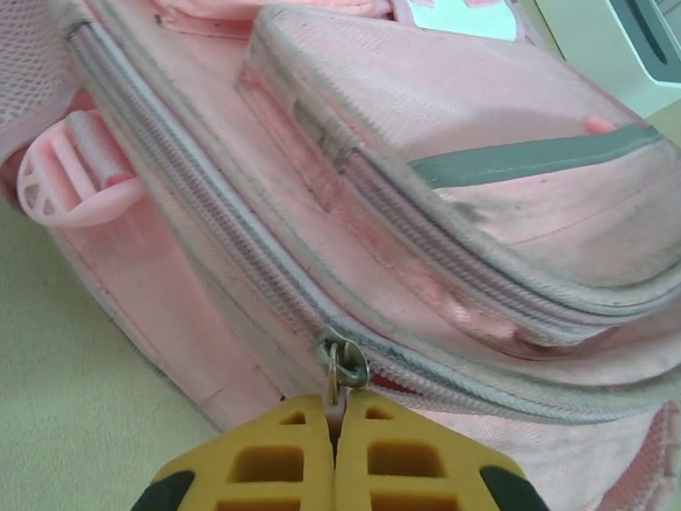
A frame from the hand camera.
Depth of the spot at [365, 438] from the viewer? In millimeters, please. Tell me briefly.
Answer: The spot at [365, 438] sits 73 millimeters from the camera.
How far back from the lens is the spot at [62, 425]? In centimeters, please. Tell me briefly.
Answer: The z-distance from the camera to the spot at [62, 425] is 17.8 centimeters.
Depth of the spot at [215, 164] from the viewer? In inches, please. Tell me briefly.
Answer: Measured from the camera, the spot at [215, 164] is 3.9 inches away.
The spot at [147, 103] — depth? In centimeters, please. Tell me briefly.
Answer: The range from the camera to the spot at [147, 103] is 10.0 centimeters.
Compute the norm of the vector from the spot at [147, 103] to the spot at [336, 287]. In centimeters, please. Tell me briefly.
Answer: The Euclidean distance from the spot at [147, 103] to the spot at [336, 287] measures 5.9 centimeters.
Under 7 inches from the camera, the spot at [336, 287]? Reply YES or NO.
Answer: YES
